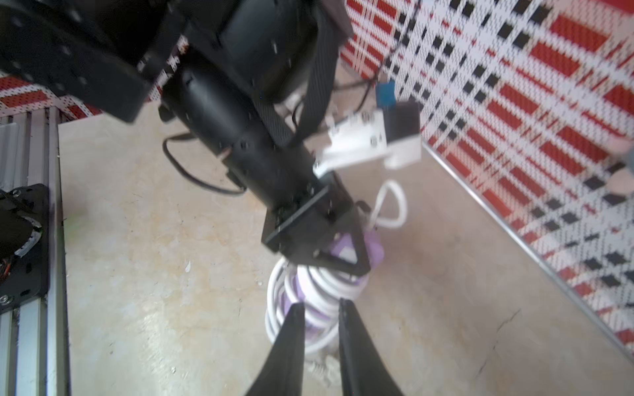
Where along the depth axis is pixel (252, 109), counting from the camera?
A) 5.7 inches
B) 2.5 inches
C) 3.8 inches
A
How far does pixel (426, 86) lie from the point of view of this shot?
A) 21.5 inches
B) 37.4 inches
A
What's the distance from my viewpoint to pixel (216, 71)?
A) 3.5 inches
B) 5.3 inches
B
